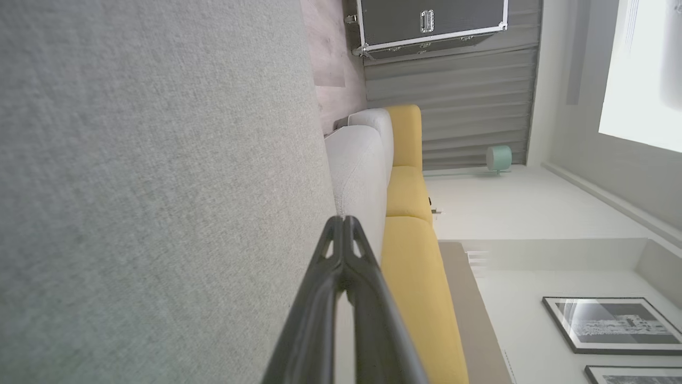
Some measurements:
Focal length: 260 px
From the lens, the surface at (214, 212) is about 0.16 meters away.
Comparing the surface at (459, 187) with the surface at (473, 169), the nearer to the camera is the surface at (459, 187).
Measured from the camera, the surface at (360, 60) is 2.93 meters away.
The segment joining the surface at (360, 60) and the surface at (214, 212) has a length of 3.23 meters.
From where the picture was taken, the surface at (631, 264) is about 1.77 meters away.
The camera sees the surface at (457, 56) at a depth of 3.07 meters.
